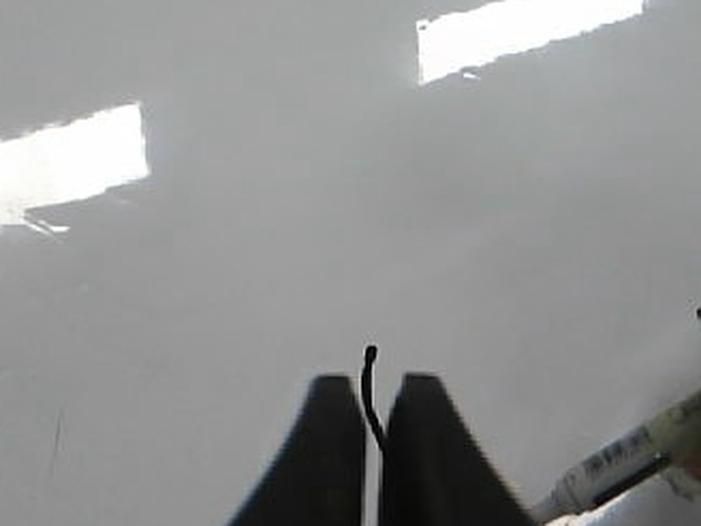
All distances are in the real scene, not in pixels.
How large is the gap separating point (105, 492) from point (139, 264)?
0.215 ft

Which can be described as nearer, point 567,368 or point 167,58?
point 167,58

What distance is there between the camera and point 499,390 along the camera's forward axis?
1.202ft

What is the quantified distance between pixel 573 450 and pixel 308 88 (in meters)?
0.16

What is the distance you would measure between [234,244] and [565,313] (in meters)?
0.14

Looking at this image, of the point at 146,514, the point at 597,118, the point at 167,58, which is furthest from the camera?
the point at 597,118

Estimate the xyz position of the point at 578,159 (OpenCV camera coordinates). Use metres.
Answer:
(0.095, -0.043, 0.437)

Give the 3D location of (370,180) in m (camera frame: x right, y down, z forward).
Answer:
(0.007, -0.029, 0.371)

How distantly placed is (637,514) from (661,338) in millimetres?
73

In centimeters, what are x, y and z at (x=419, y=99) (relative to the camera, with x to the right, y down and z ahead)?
(2.7, -6.3, 39.9)

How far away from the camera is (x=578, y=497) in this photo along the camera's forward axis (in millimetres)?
360

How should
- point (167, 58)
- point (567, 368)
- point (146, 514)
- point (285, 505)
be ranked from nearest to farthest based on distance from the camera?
point (285, 505) < point (146, 514) < point (167, 58) < point (567, 368)

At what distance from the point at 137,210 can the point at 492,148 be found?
0.15 meters

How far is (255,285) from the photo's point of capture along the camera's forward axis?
0.33 meters

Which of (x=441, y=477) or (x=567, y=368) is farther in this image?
(x=567, y=368)

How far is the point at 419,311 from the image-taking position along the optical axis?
0.36 m

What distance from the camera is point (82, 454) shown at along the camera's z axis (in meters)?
0.28

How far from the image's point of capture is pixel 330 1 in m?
0.39

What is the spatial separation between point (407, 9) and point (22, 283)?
198mm

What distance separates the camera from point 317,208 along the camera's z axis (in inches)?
13.94

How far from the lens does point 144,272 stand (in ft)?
1.02

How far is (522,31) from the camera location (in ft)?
1.48
